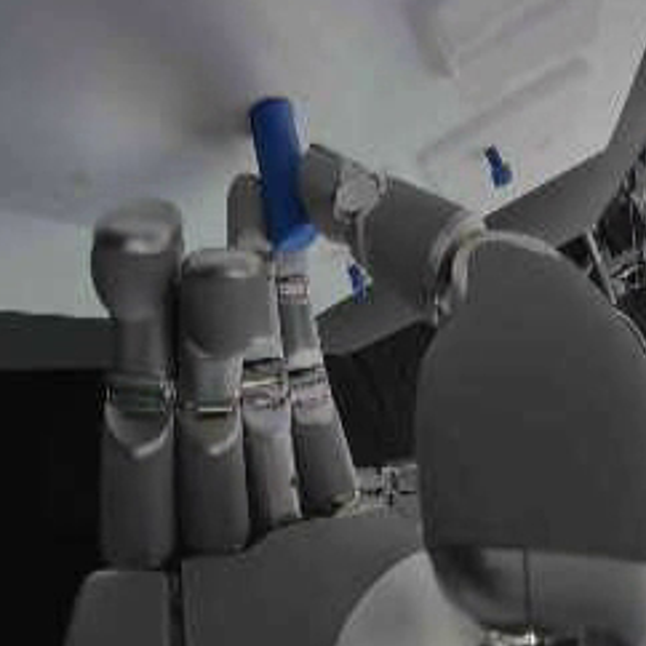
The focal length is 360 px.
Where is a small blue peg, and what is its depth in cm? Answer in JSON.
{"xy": [278, 169], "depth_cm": 11.4}
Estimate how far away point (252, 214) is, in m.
0.114
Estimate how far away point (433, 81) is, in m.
0.154
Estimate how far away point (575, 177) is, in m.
0.341
